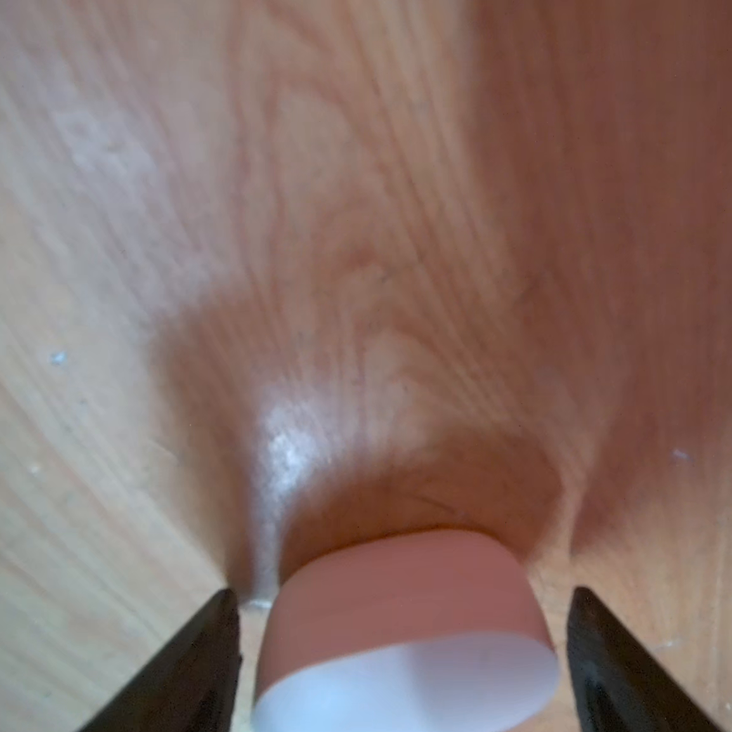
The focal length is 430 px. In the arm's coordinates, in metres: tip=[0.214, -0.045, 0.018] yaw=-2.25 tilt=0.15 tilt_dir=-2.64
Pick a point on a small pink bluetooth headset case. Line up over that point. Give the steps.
Small pink bluetooth headset case: at (403, 631)
Where the gripper would land: (399, 609)
Gap right in the picture ≈ -0.001 m
Gap up in the picture ≈ 0.019 m, after correcting for the viewing angle (in raw pixels, the point is below the landing spot)
Picture right, in the arm's axes = (cos(yaw), sin(yaw)) = (cos(-2.25), sin(-2.25)) = (-0.628, -0.778)
Picture up, in the arm's axes = (-sin(yaw), cos(yaw)) = (0.778, -0.628)
Move = gap right · picture right + gap up · picture up = -0.001 · (-0.628, -0.778) + 0.019 · (0.778, -0.628) = (0.015, -0.011) m
Goal = tip + move = (0.214, -0.045) + (0.015, -0.011) = (0.229, -0.056) m
Length of the move = √(0.015² + (-0.011)²) = 0.019 m
Lined up already (within 0.02 m)? 0.019 < 0.02, so yes
